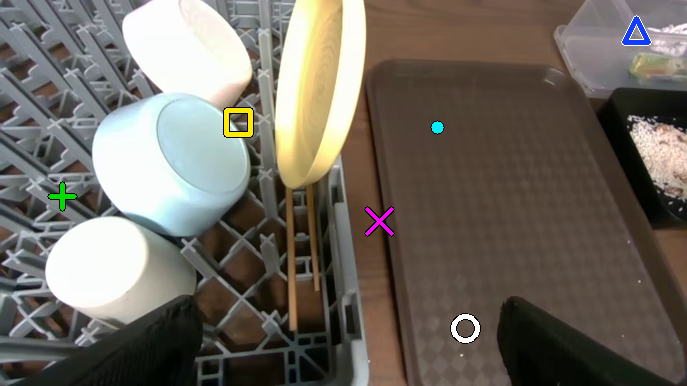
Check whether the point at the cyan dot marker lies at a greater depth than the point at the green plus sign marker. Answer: Yes.
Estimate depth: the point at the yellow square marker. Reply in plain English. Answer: About 38.3 cm.
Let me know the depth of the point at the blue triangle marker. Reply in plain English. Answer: The camera is 45.4 cm from the point at the blue triangle marker.
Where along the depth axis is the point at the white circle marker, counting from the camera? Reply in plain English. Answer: 32.3 cm.
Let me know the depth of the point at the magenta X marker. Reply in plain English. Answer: I'd say 36.2 cm.
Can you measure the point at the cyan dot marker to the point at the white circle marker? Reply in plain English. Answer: They're about 23.2 cm apart.
